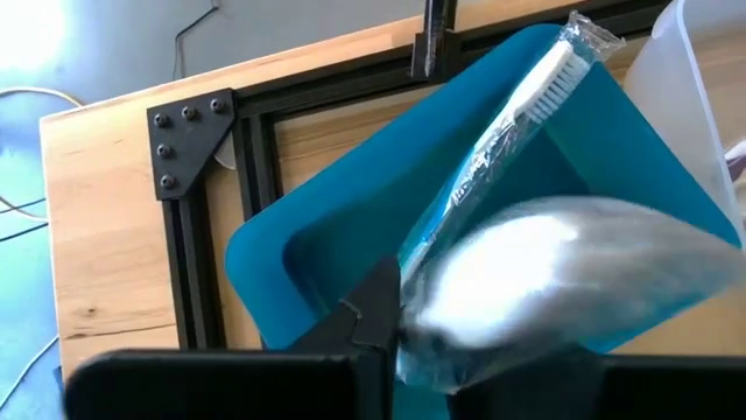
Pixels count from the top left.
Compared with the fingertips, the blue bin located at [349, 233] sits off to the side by 1.0 inches to the left.
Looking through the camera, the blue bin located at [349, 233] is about 8.8 inches away.
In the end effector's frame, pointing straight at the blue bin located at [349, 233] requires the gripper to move down.
